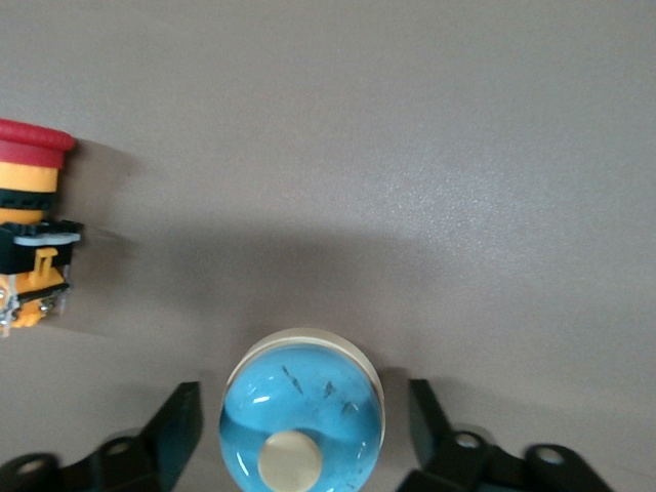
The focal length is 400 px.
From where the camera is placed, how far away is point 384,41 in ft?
0.50

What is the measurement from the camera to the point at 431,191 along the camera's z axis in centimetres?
15.5

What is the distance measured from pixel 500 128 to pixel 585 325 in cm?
8.4

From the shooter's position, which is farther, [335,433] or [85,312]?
[85,312]

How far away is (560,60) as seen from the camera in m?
0.15

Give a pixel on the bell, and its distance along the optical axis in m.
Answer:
(301, 409), 0.128 m

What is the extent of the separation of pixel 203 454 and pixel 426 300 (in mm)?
113

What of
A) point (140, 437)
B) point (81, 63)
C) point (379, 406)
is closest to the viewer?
point (140, 437)

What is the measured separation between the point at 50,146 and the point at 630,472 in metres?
0.25

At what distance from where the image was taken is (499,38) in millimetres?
151

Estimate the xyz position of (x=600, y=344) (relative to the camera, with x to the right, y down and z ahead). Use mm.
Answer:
(106, 38, 154)

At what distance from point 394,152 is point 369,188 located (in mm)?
17

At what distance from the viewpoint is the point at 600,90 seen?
0.490 feet

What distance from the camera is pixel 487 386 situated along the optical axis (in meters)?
0.16

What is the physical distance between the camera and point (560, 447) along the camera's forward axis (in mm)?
100

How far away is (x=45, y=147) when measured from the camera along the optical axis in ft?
0.46

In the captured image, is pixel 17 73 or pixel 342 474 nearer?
pixel 342 474

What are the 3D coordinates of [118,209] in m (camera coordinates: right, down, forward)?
(-0.087, -0.016, 0.162)
